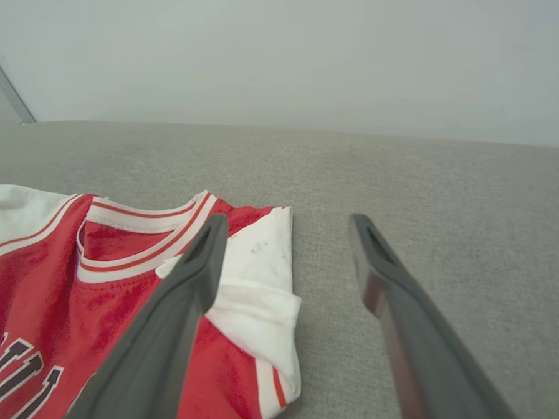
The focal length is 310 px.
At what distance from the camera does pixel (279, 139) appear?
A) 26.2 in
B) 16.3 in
B
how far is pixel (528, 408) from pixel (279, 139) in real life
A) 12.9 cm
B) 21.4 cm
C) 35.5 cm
C
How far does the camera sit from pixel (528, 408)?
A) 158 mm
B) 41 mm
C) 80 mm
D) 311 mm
A
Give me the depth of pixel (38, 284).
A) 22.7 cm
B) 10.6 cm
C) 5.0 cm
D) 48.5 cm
A
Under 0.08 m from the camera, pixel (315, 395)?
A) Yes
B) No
B
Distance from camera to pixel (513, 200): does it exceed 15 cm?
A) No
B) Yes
B
